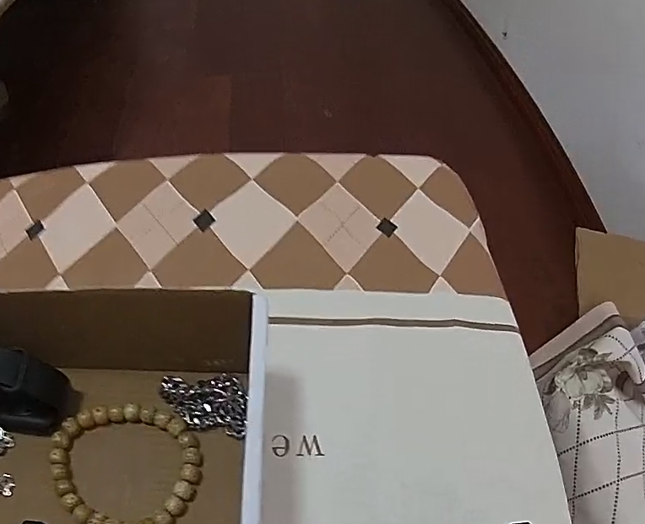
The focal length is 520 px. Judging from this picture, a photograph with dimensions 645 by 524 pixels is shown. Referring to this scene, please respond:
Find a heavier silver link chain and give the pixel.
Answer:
(207, 399)

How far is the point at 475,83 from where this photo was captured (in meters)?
1.395

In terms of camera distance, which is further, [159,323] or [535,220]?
[535,220]

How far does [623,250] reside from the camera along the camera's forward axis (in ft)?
2.210

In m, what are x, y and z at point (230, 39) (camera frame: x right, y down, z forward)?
(-0.245, -0.658, 1.401)

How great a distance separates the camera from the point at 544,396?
59.1 centimetres

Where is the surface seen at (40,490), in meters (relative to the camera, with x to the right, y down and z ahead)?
(-0.142, 0.109, 0.215)

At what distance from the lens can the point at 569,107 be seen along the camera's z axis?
107.2 centimetres

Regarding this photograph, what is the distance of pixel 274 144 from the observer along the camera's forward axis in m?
1.096

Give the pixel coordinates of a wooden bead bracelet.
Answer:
(127, 471)

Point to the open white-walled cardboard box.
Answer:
(253, 429)

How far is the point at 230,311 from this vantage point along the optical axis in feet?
0.754

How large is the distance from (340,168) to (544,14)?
1088mm

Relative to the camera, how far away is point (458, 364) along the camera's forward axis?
0.290m

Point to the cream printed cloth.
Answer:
(388, 395)

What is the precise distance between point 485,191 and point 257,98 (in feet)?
1.840

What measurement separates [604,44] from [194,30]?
1.100 metres

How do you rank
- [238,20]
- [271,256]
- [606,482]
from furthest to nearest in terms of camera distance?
[238,20], [606,482], [271,256]

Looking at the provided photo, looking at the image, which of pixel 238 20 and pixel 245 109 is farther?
pixel 238 20

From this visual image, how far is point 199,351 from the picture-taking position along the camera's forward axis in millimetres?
251

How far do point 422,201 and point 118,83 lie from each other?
3.673 ft
